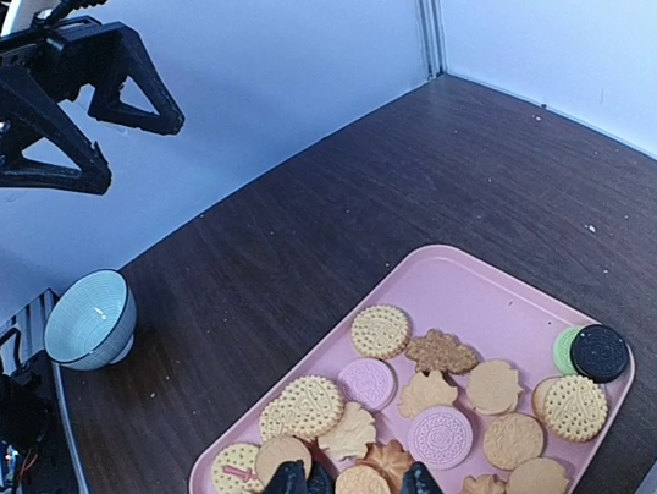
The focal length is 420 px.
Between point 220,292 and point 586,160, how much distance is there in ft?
1.454

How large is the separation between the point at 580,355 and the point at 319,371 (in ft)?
0.663

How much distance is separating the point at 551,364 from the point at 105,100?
374 mm

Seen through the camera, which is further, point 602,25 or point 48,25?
point 602,25

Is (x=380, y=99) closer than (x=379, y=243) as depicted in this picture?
No

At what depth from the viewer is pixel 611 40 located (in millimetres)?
389

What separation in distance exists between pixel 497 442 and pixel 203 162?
486mm

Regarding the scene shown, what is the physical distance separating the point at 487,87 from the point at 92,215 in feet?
1.978

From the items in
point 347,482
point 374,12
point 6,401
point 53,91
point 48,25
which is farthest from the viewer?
point 374,12

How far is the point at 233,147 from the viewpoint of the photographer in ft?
1.845

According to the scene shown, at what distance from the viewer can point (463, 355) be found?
290 mm

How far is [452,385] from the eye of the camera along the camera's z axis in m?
0.282

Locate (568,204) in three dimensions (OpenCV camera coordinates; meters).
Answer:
(0.250, -0.045, 0.382)

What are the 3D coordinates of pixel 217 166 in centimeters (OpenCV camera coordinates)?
(-15.6, -11.3, 56.5)

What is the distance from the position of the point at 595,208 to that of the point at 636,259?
0.249ft

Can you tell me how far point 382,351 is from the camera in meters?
0.312

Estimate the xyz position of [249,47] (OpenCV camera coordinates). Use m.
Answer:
(-0.105, -0.262, 0.497)

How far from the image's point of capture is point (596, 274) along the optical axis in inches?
12.52

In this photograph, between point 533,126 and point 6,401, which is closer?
point 6,401

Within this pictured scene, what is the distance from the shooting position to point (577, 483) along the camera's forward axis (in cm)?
21.1

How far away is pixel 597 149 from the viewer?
0.429 meters

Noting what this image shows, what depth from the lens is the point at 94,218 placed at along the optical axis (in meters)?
0.492

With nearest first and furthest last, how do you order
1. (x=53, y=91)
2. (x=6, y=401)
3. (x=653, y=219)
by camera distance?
1. (x=53, y=91)
2. (x=6, y=401)
3. (x=653, y=219)
